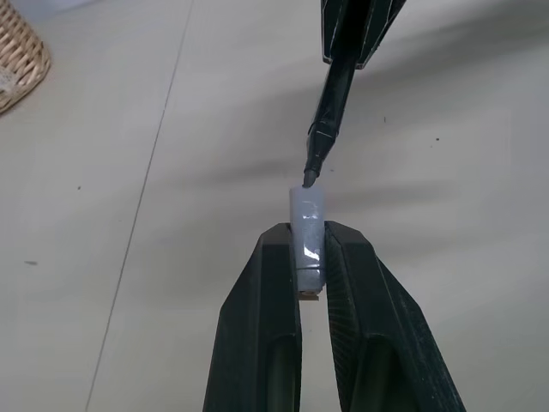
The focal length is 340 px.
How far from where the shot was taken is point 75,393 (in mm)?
209

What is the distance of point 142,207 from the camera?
0.28 m

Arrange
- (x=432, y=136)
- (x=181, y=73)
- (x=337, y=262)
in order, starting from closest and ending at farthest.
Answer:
(x=337, y=262) < (x=432, y=136) < (x=181, y=73)

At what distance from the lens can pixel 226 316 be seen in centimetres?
6.6

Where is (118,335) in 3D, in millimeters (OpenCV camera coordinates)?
(-103, 85, 223)

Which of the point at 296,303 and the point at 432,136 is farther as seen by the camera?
the point at 432,136

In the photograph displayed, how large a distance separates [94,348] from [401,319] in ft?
0.74

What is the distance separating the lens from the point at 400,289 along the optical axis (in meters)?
0.07

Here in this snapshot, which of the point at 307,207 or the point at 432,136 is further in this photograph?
the point at 432,136

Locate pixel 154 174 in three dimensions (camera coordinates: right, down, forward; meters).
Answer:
(-0.105, -0.029, 0.296)

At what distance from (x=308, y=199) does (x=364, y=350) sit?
0.153 feet

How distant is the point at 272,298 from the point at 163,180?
0.24m

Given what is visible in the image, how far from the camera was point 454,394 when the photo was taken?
55mm

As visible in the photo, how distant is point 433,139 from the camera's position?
0.773 feet

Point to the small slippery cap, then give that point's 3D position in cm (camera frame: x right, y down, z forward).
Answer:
(307, 232), at (0.9, 0.7, 9.3)

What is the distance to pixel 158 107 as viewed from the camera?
35.2 centimetres

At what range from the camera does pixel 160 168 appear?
0.30m

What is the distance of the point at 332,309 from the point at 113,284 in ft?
0.71
